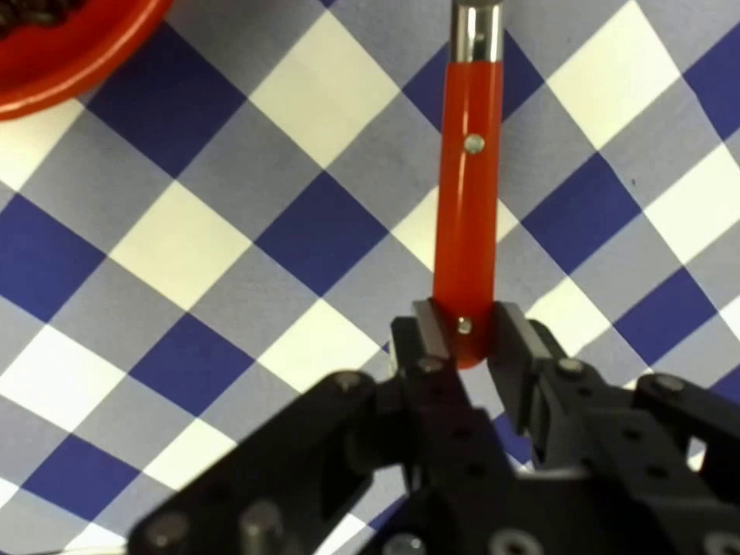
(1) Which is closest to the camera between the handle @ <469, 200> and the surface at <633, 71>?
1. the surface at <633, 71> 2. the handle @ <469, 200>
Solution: 2. the handle @ <469, 200>
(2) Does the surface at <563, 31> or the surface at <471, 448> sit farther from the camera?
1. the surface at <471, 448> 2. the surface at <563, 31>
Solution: 2. the surface at <563, 31>
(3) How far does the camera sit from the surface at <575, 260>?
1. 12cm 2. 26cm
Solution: 2. 26cm
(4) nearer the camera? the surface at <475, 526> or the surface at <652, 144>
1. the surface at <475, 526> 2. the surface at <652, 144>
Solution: 1. the surface at <475, 526>
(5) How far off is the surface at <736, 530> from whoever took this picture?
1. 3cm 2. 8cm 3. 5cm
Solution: 2. 8cm
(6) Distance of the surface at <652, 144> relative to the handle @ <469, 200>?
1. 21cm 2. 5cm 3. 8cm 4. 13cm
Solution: 4. 13cm
